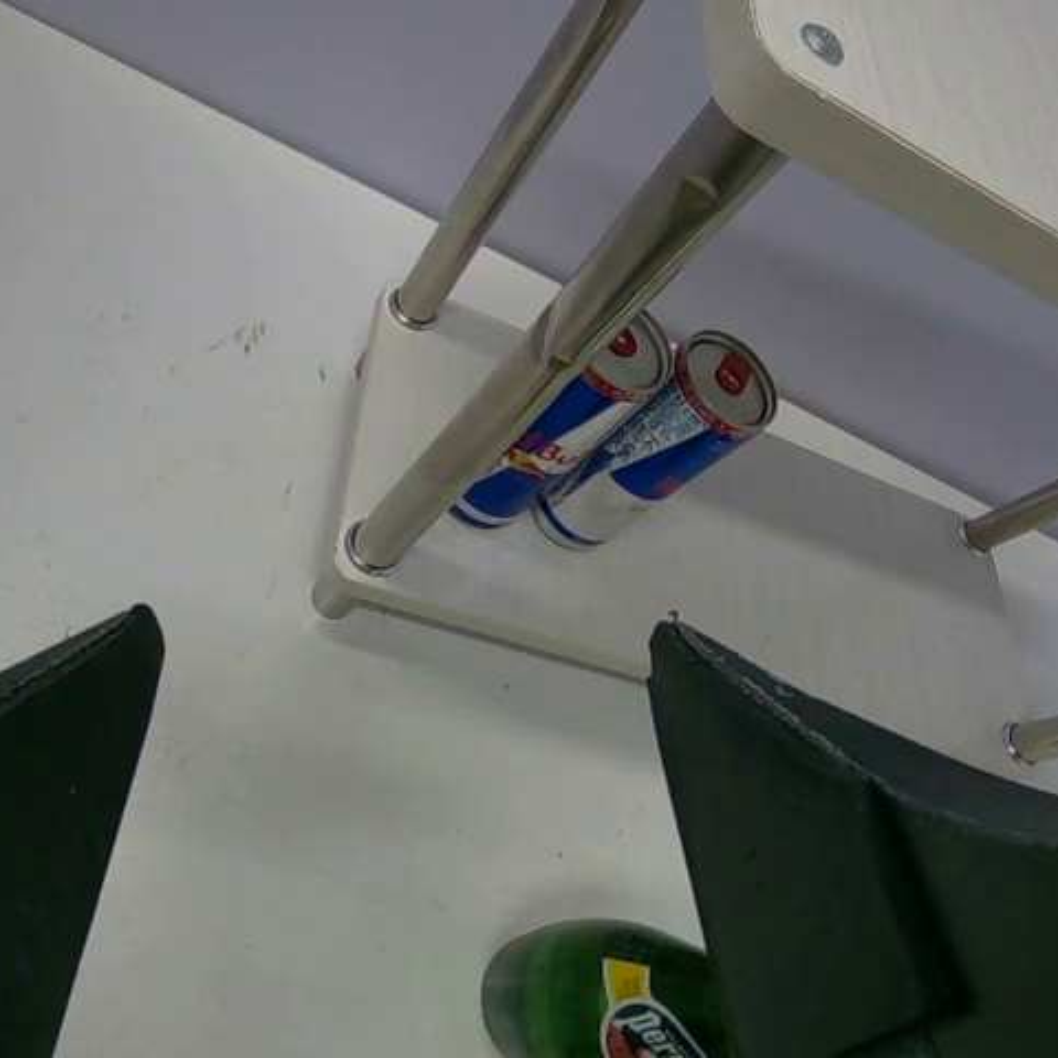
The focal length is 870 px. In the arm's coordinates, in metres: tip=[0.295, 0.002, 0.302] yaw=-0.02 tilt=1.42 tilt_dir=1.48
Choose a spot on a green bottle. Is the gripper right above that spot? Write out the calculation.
Green bottle: pixel (594, 986)
Spot straight below the gripper: (146, 867)
Gap right in the image ≈ 0.170 m
Gap up in the image ≈ -0.044 m
Image right, in the arm's axes = (cos(yaw), sin(yaw)) = (cos(-0.02), sin(-0.02)) = (1.000, -0.020)
Image up, in the arm's axes = (-sin(yaw), cos(yaw)) = (0.020, 1.000)
Move = gap right × image right + gap up × image up = 0.170 × (1.000, -0.020) + (-0.044) × (0.020, 1.000) = (0.169, -0.047) m
Goal = tip + move = (0.295, 0.002) + (0.169, -0.047) = (0.464, -0.045) m
Distance to move = √(0.169² + (-0.047)²) = 0.175 m
Lined up (within 0.02 m)? 0.175 ≥ 0.02, so no
